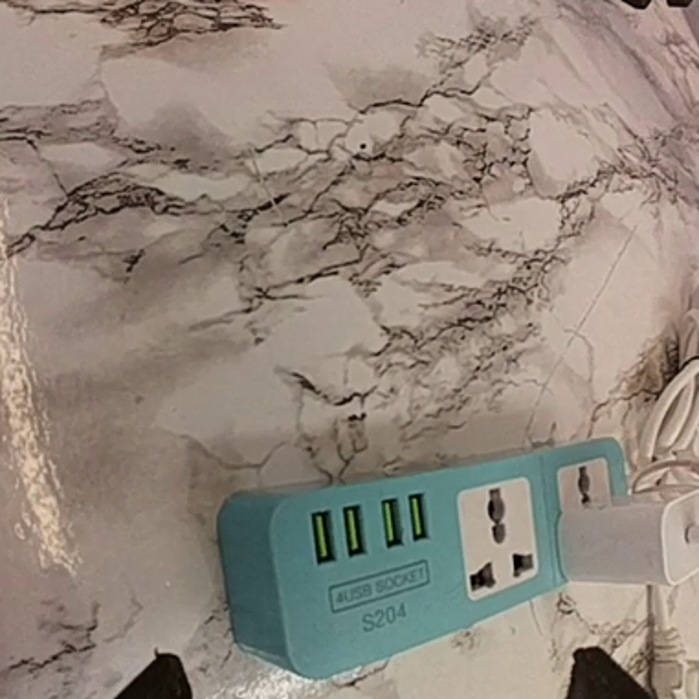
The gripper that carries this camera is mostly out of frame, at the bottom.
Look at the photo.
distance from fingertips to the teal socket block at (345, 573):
0.059 m.
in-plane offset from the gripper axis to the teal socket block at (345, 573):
0.009 m left, 0.024 m down.
